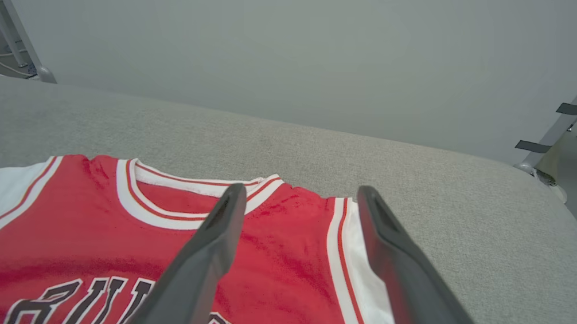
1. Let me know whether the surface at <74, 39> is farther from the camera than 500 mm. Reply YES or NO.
YES
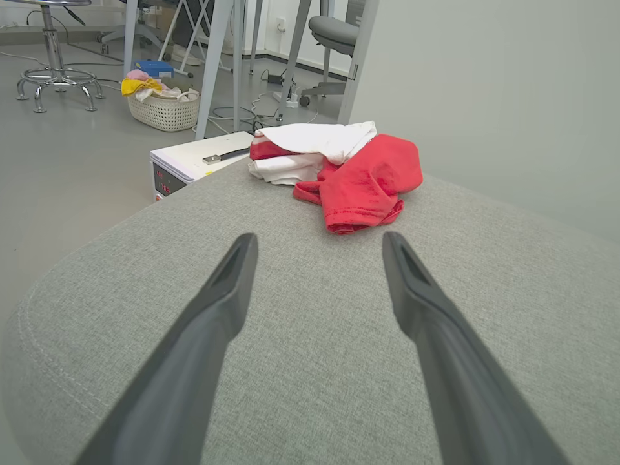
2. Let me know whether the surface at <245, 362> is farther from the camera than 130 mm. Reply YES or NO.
YES
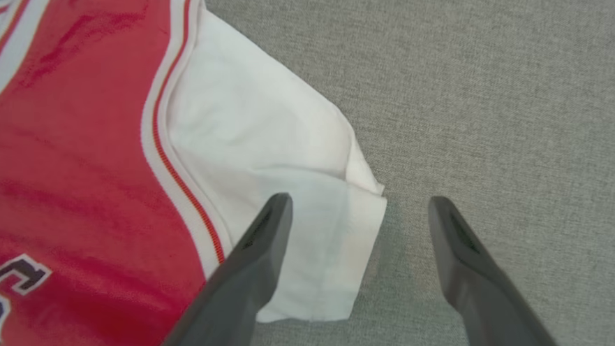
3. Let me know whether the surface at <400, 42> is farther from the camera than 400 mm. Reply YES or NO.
NO
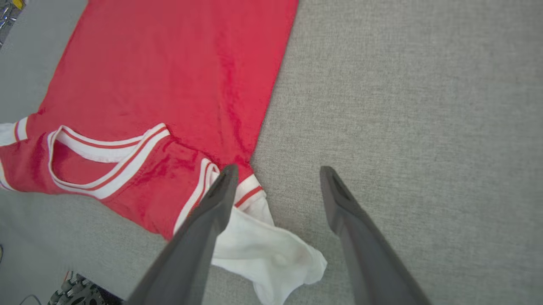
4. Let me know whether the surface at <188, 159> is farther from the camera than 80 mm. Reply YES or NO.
YES
